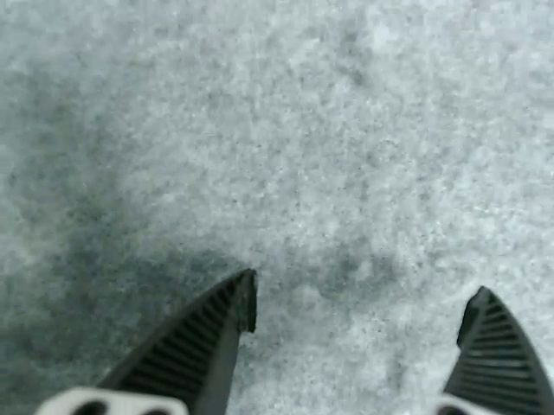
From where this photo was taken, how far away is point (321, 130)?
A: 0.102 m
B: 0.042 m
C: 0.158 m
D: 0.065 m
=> C
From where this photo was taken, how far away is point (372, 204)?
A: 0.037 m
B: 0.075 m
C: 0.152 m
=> C
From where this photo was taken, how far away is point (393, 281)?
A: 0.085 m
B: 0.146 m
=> B
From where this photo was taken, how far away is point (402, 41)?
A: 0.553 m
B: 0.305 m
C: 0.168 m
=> C
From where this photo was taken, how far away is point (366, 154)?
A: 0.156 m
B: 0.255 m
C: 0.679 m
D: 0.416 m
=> A
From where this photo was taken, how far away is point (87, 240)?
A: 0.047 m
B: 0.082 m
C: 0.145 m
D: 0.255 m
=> C
